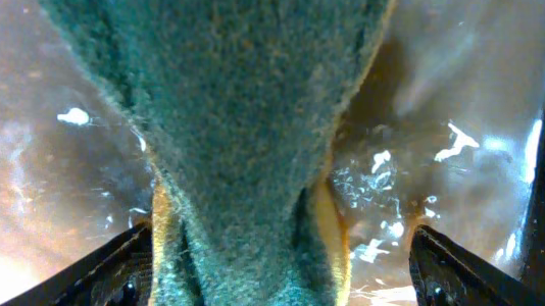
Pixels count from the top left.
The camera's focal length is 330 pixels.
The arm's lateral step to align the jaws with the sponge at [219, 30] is 10 millimeters left.
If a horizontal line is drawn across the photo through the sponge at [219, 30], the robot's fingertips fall below it.
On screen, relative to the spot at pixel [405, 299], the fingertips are higher.
